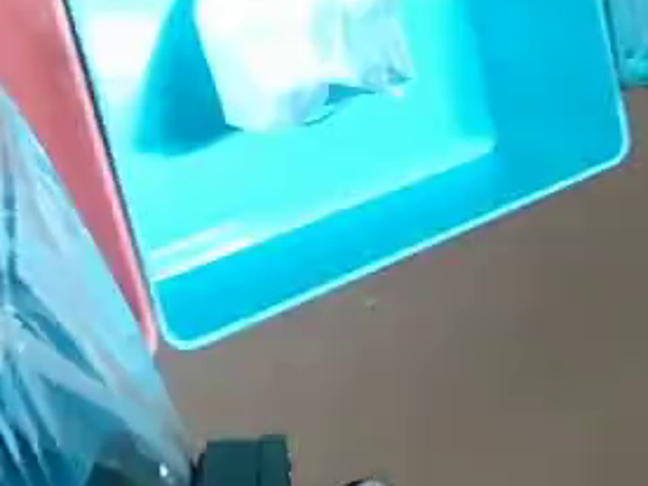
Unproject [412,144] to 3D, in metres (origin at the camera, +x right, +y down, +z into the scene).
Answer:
(0.056, -0.065, 0.598)

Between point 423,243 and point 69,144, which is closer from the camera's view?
point 69,144

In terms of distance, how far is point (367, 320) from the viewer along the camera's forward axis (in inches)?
23.09

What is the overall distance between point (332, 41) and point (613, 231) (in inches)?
12.05

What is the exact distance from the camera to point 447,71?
24.08 inches

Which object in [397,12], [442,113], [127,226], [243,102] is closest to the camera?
[127,226]

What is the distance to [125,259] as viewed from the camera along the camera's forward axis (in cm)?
38.6

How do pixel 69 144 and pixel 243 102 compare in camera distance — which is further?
pixel 243 102

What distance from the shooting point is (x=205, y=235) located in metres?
0.518

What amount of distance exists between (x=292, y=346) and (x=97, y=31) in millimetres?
218

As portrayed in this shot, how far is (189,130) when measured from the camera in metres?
0.508

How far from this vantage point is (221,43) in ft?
1.608

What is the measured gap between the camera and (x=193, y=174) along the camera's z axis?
0.511 m

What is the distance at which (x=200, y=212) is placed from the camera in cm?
51.5

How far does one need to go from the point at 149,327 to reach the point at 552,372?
38.3cm

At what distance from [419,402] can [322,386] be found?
79mm

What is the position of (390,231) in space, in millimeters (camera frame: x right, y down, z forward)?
(36, -7, 510)

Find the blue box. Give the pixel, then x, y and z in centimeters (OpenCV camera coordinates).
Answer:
(527, 27), at (12.9, -13.9, 58.6)
